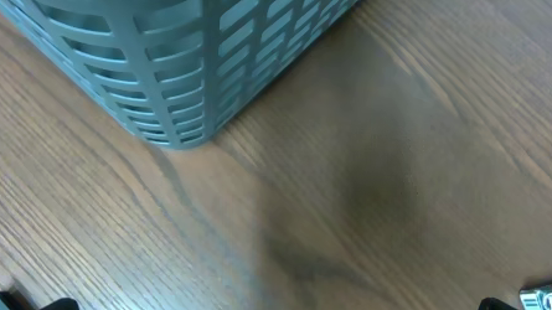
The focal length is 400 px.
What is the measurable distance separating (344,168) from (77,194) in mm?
230

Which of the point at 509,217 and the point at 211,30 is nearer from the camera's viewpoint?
the point at 211,30

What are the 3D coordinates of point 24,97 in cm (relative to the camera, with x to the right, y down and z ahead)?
(-22.0, -5.0, 35.4)

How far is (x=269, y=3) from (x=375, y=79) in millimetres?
221

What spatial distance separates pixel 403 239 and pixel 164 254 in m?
0.204

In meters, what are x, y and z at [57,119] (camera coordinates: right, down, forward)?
(-0.190, -0.030, 0.350)

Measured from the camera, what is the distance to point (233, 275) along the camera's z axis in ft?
1.058

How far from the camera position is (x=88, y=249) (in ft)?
1.040

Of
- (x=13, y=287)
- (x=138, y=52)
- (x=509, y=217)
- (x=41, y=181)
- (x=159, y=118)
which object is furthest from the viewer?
(x=509, y=217)

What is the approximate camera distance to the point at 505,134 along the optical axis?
0.396 meters

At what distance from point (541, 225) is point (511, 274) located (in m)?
0.059

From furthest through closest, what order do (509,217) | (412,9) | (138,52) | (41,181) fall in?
(412,9) > (509,217) > (41,181) > (138,52)

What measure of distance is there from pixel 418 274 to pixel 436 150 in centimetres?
11.8

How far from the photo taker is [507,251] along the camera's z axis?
0.356 metres

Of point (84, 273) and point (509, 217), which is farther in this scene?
point (509, 217)

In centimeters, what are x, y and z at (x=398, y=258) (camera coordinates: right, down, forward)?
(10.6, 9.0, 34.3)

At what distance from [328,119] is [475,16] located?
8.36 inches

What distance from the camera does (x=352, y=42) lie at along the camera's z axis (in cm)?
41.2

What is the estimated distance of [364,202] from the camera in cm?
35.6

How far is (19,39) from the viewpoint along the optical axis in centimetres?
37.1

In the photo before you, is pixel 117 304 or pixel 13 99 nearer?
pixel 117 304

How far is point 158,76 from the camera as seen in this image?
20.2 cm

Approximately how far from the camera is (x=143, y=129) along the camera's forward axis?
0.299 meters
